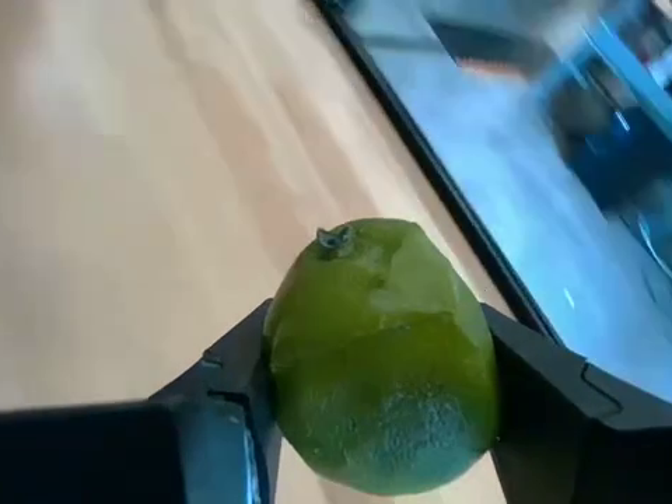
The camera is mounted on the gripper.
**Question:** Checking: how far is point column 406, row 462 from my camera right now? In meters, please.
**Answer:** Roughly 0.077 meters.

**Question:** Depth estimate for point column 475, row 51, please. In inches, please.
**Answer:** Roughly 119.7 inches.

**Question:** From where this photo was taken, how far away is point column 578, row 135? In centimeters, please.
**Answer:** Somewhere near 289.7 centimeters.

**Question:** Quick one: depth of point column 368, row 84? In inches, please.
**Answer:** It's 23.3 inches away.

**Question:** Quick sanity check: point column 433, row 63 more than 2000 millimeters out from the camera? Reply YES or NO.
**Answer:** YES.

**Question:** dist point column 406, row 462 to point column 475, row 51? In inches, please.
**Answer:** The distance is about 134.1 inches.

